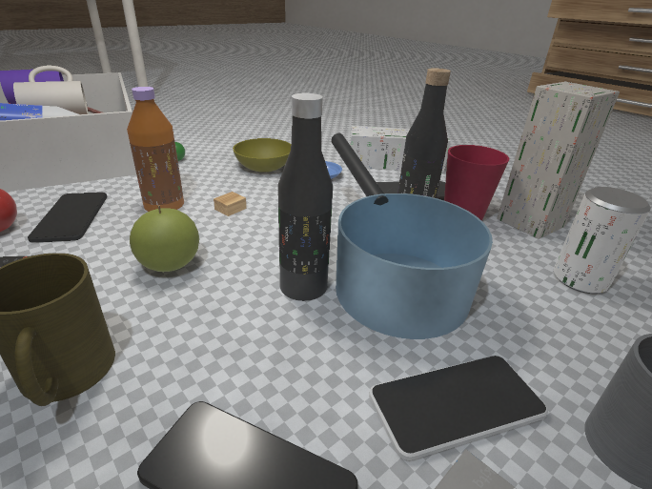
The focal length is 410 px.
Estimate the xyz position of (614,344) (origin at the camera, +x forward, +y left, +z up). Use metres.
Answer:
(0.455, -0.314, -0.109)

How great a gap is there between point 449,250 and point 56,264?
0.44 meters

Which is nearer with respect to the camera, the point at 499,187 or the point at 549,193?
the point at 549,193

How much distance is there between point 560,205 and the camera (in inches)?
24.64

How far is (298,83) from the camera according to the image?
157.4 centimetres

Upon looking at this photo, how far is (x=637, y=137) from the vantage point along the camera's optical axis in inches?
44.21

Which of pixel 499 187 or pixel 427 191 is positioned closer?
pixel 427 191

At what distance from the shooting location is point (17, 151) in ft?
2.22

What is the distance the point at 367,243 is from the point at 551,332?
23.9 cm

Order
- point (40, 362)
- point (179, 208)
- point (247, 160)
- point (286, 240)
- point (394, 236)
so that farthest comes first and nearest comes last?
point (247, 160) → point (179, 208) → point (394, 236) → point (286, 240) → point (40, 362)

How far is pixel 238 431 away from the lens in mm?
336

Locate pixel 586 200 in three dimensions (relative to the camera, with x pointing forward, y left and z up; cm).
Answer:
(49.4, -31.0, 5.2)

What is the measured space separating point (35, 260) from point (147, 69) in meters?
1.63

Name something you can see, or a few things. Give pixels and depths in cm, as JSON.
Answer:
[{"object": "bottle", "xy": [305, 205], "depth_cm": 42.2}, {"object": "cup", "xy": [473, 177], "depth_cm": 61.4}, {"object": "block", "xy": [230, 203], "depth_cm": 65.4}]

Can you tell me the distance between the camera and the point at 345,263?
0.45 meters

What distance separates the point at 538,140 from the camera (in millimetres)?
597

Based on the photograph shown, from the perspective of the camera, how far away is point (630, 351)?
32.0 centimetres

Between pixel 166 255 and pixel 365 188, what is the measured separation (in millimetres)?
269
